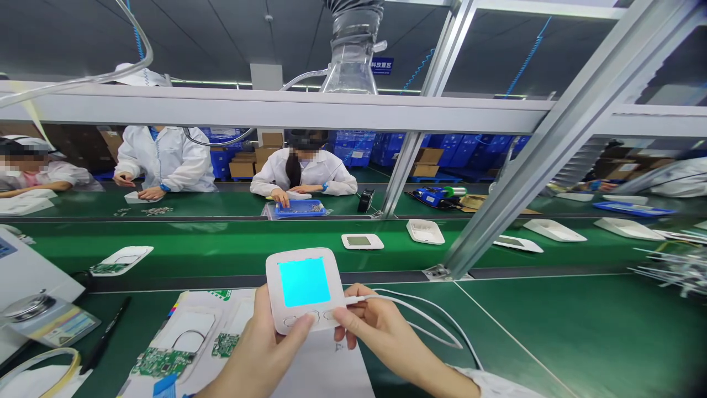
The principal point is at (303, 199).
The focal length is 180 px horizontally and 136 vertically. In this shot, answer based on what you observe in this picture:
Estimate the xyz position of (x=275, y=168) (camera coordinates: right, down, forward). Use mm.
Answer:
(-161, -229, 997)

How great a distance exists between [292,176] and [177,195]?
71.7cm

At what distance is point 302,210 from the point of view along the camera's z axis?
80.2 cm

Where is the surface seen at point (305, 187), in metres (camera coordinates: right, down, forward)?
(0.009, -0.093, 0.988)

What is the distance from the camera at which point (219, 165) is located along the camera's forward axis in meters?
3.353

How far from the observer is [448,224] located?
0.996 m

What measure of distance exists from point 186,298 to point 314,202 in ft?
2.098

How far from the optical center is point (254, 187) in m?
0.939

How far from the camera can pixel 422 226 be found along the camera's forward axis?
70.2 centimetres

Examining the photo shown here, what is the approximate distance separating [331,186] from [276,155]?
14.95 inches

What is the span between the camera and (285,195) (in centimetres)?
80.2

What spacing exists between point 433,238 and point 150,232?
1807 mm

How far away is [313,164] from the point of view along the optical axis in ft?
3.219

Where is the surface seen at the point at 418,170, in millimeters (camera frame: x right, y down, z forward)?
(2474, -824, 3816)

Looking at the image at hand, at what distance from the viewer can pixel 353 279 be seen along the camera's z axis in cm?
47.8

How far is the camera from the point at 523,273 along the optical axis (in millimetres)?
488
